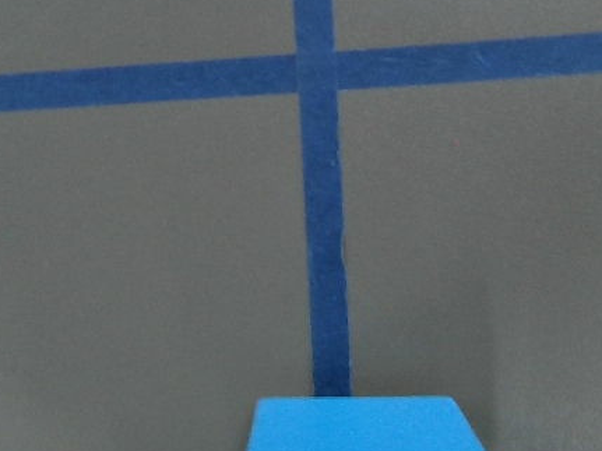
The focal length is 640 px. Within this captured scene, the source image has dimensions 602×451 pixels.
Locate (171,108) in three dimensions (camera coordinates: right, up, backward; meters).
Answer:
(-0.035, 0.031, -0.171)

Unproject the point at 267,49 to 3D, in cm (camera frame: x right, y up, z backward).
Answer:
(-0.9, 4.6, -16.8)

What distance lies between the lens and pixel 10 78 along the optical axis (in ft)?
0.57

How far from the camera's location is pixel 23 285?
0.589 feet

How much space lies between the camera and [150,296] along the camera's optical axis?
17.7 centimetres

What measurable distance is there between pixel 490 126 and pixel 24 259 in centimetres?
13.1

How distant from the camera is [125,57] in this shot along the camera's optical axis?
0.17 metres

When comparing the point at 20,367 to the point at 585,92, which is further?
the point at 20,367

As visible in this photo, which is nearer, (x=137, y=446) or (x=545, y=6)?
(x=545, y=6)

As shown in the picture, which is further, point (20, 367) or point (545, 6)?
point (20, 367)

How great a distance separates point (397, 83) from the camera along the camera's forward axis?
166 mm

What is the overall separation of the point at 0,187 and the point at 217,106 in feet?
0.21

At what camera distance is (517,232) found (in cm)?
16.6

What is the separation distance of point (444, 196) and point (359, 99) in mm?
33

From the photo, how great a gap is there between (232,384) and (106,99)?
84 millimetres

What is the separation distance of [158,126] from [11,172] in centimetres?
4.3

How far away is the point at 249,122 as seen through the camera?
0.17m

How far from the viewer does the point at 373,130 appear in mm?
167

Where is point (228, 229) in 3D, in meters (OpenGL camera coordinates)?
(-0.019, -0.001, -0.173)

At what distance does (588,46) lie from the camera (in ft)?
0.53

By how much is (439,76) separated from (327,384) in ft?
0.28
